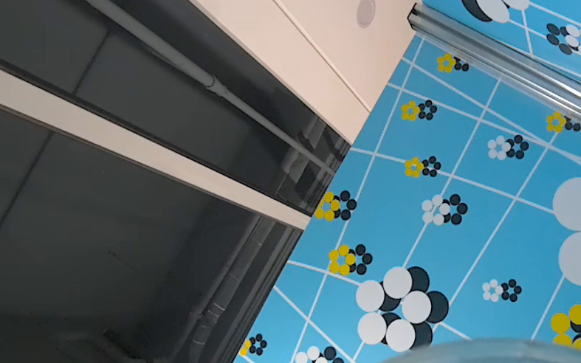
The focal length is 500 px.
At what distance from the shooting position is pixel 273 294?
2.951 ft

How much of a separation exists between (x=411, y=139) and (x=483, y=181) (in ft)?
0.482

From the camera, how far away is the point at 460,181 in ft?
2.559

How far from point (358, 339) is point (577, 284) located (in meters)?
0.364

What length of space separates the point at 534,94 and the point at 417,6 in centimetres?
25.3

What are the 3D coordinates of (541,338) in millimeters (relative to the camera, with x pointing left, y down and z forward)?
(-362, 212, 649)

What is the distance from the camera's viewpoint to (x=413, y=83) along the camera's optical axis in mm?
868

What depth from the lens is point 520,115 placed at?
75.4cm

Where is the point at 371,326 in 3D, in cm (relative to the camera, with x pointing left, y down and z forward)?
(-12.8, 21.8, 79.8)

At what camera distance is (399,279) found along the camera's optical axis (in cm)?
79.3

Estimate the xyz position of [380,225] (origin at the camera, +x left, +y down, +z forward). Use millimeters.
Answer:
(-149, 65, 835)

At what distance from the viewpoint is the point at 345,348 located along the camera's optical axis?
2.662ft

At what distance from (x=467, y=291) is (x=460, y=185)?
163mm

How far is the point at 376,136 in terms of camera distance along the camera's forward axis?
0.880 meters

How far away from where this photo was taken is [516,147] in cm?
74.4

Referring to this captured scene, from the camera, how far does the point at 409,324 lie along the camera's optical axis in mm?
765
